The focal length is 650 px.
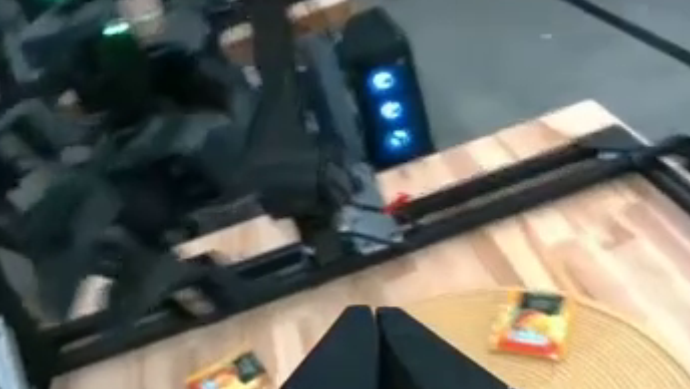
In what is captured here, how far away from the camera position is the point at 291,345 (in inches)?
26.90

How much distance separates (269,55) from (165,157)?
31.0 centimetres

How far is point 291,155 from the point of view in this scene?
68.2 centimetres

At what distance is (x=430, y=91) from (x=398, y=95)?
2.518 feet

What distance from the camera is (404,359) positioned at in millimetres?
84

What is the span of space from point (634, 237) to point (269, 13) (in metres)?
0.434

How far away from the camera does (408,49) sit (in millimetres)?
2319

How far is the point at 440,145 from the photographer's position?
2676 mm

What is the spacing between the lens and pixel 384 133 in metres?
2.454

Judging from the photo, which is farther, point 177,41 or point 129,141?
point 177,41

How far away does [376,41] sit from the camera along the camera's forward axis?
2365 millimetres

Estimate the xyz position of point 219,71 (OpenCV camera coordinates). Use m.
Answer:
(-0.093, -0.090, 0.483)

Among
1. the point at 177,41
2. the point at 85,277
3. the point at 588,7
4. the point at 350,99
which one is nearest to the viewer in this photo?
the point at 85,277

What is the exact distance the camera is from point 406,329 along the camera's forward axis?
96 mm

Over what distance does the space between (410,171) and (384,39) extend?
156.0cm

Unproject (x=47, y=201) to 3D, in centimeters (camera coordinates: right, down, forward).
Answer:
(-16.8, 0.4, 36.1)

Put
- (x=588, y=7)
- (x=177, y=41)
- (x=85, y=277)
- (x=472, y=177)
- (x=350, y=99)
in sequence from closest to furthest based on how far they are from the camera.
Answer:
(x=85, y=277) → (x=177, y=41) → (x=472, y=177) → (x=350, y=99) → (x=588, y=7)

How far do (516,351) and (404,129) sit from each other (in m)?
1.898

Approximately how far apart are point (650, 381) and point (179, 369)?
46.5cm

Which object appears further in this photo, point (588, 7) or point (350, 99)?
point (588, 7)

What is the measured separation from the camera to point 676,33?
9.462ft

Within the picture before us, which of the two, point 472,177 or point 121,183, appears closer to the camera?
point 121,183

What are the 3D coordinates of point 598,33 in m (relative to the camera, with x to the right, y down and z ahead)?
(1.176, -0.747, 3.106)
